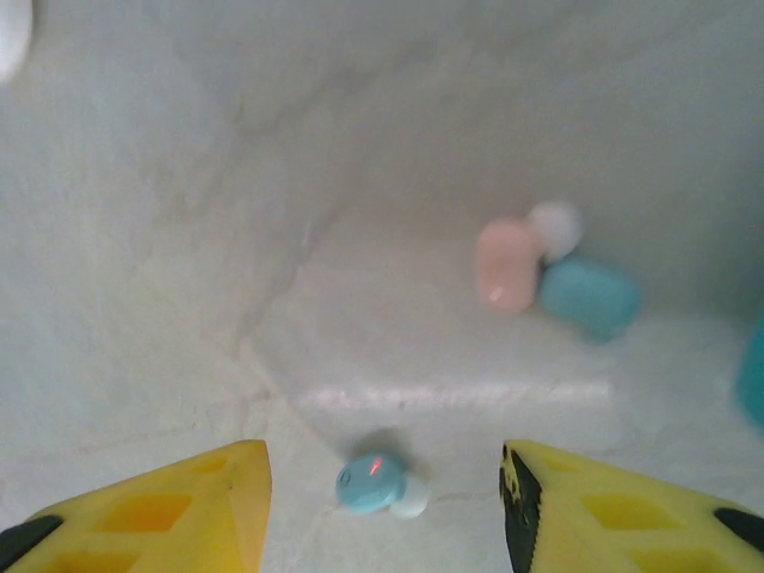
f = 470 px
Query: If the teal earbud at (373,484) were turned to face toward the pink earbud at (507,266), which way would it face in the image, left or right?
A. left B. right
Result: B.
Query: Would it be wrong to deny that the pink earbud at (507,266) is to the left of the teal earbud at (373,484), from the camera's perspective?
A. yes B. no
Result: B.
